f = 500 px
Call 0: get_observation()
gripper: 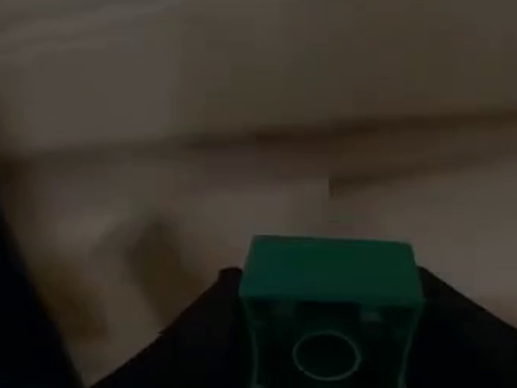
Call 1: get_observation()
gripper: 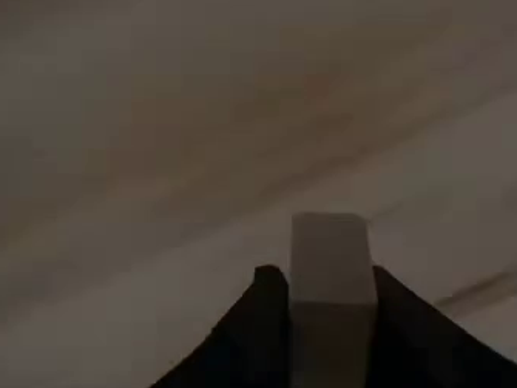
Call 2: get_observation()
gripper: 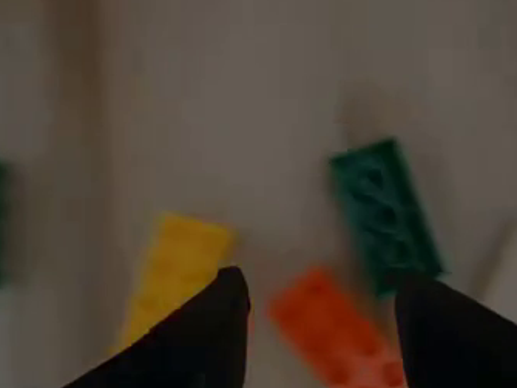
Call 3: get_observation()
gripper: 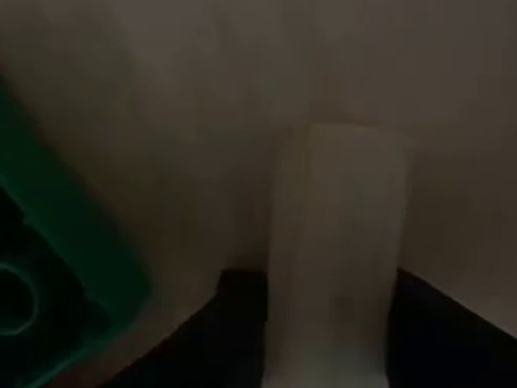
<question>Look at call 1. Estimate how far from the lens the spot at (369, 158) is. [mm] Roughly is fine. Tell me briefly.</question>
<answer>168 mm from the camera.</answer>
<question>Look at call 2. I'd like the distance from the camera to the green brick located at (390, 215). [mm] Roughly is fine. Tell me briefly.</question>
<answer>Depth: 210 mm.</answer>
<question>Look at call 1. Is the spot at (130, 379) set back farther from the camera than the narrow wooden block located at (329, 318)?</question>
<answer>Yes</answer>
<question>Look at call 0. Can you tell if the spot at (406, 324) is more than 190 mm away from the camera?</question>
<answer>No</answer>
